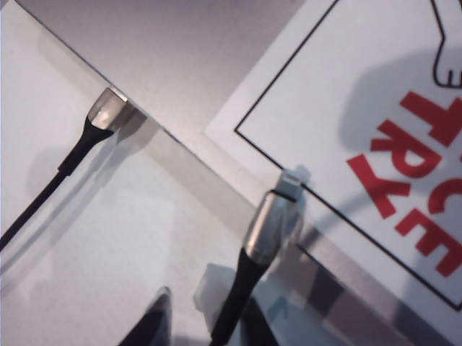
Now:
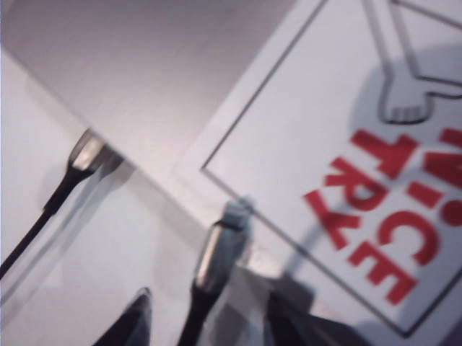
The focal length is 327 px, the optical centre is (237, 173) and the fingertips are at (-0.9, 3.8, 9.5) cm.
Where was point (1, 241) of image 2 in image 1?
[1, 206]
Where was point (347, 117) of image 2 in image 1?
[398, 79]
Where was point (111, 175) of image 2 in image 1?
[129, 139]
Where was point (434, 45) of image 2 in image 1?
out of view
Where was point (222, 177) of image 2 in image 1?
[257, 140]
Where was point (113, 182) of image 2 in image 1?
[132, 146]
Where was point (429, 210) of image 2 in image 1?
out of view
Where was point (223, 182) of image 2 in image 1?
[258, 145]
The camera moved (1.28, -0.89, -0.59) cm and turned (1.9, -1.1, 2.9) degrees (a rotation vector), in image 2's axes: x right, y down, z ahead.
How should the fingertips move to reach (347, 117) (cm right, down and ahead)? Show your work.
Match in image 1: (398, 79)
Lens distortion: small
Corrected for the turn = (398, 79) rotated by (-1.9, 1.1, -2.9) degrees = (400, 82)
Shift in x = 400 - 347 = 53 px
Pixels from centre = 400 - 237 = 163 px
Depth = (focal length * move right - pixels from centre * move ahead) / shift = (327 * 1.28 - 163 * (-0.59)) / 53 = (418.56 - (-96.17)) / 53 = 514.73 / 53 = 9.7 cm
Right of the camera = (x - centre x) * depth / focal length = (347 - 237) * 9.7 / 327 = 3.3 cm
Down from the camera = (y - centre y) * depth / focal length = (117 - 173) * 9.7 / 327 = -1.7 cm
From the fingertips = (right, down, depth) - fingertips = (3.3, -1.7, 9.7) - (-0.9, 3.8, 9.5) = (4.2, -5.5, 0.2) cm
Would the fingertips close on that exact spot? no
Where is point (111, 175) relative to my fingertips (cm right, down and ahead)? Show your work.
Match in image 1: (129, 139)
Lens distortion: small
Corrected for the turn = (129, 139) rotated by (-1.9, 1.1, -2.9) degrees = (135, 155)
Shift in x = 135 - 111 = 24 px
Pixels from centre = 135 - 237 = -102 px
Depth = (focal length * move right - pixels from centre * move ahead) / shift = (327 * 1.28 - (-102) * (-0.59)) / 24 = (418.56 - 60.18) / 24 = 358.38 / 24 = 14.9 cm
Right of the camera = (x - centre x) * depth / focal length = (111 - 237) * 14.9 / 327 = -5.7 cm
Down from the camera = (y - centre y) * depth / focal length = (175 - 173) * 14.9 / 327 = 0.1 cm
From the fingertips = (right, down, depth) - fingertips = (-5.7, 0.1, 14.9) - (-0.9, 3.8, 9.5) = (-4.8, -3.7, 5.4) cm
Would the fingertips close on that exact spot? no
